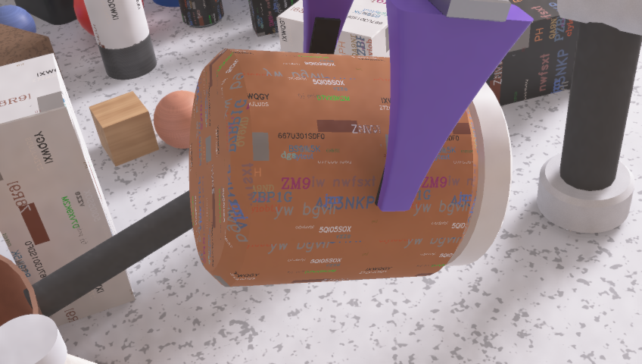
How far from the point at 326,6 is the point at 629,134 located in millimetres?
491

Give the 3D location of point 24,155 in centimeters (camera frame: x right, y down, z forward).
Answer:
(-19.3, -1.7, 49.6)

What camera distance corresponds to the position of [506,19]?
20.9 centimetres

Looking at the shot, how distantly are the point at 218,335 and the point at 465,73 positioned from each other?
392 millimetres

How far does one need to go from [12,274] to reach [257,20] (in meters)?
0.513

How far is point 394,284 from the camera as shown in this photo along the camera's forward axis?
1.934 feet

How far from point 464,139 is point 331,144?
51 mm

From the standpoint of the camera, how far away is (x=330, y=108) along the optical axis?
257 mm

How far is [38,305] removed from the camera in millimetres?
449

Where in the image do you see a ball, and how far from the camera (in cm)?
(174, 118), 71.8 cm

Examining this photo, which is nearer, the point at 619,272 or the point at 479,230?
the point at 479,230

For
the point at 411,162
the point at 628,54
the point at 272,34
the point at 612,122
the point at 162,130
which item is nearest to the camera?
the point at 411,162

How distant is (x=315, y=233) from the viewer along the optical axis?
25.7cm

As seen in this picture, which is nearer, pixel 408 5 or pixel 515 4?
pixel 408 5

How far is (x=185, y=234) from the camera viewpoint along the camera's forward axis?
0.657m

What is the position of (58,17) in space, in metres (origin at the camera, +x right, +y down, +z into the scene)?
(-0.343, -0.215, 0.996)

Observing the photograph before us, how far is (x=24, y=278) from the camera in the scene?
0.465 meters

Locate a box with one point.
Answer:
(51, 184)

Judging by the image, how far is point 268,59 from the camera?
0.267 meters
